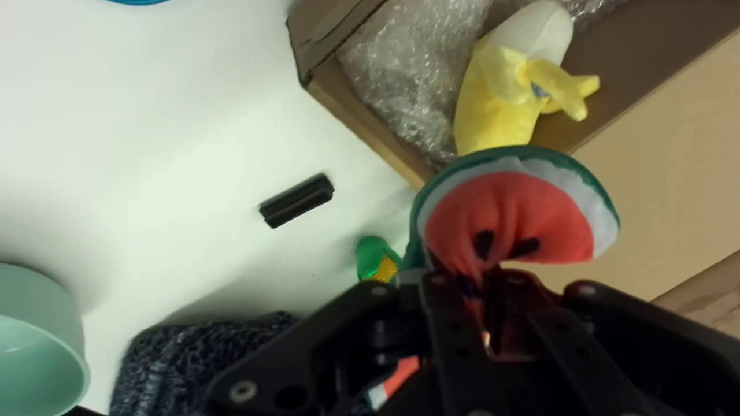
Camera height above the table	32.3 cm
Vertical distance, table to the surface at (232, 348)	6.6 cm
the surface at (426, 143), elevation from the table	8.6 cm
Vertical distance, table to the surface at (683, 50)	9.6 cm
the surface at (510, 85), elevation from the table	10.2 cm
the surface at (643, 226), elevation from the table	11.8 cm
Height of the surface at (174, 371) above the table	5.2 cm
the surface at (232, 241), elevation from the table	0.0 cm
